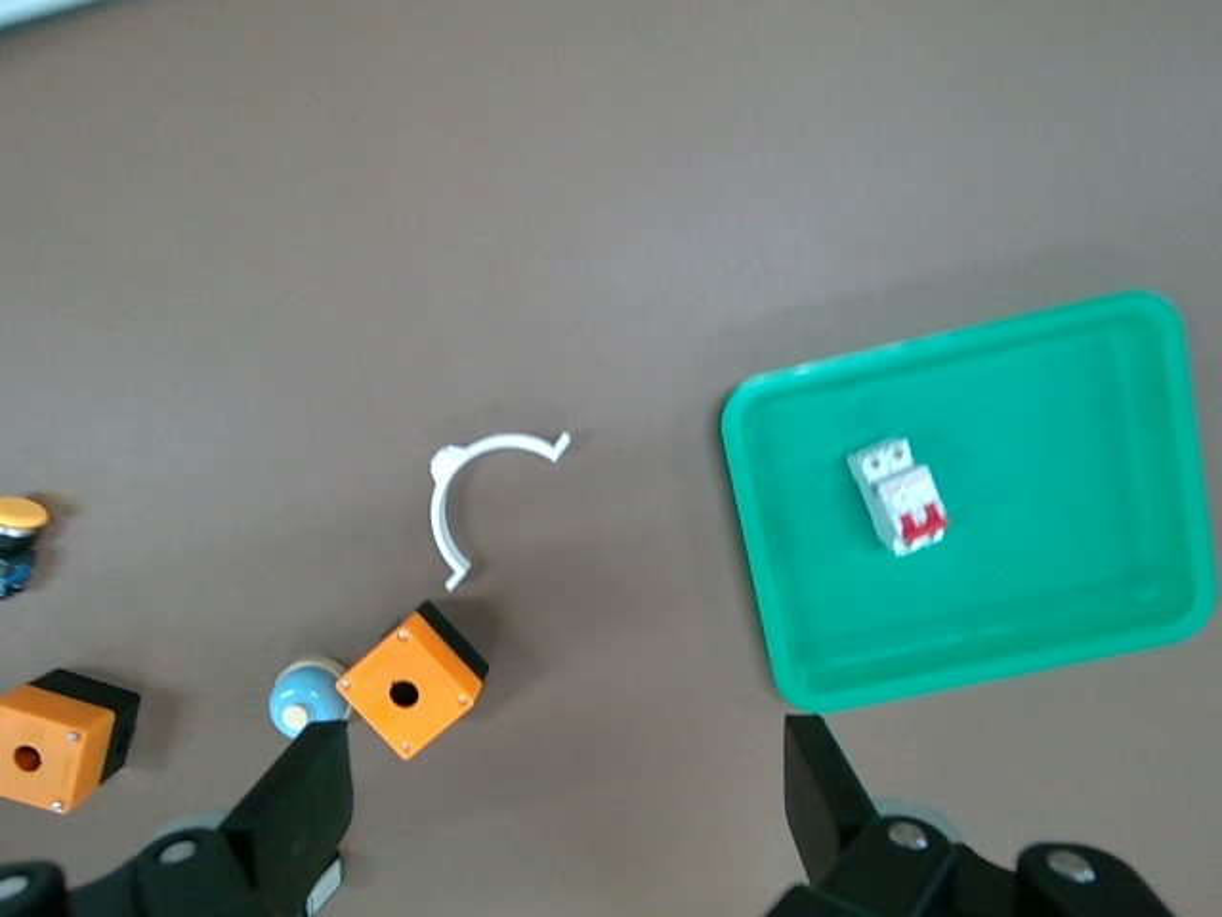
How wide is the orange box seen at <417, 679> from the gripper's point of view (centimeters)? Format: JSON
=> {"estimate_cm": 8.8}
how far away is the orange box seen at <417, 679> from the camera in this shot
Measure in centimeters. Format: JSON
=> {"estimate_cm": 53.4}
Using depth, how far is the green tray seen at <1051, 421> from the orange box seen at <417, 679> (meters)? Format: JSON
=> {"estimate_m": 0.508}
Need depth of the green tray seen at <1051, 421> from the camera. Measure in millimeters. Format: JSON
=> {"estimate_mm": 552}
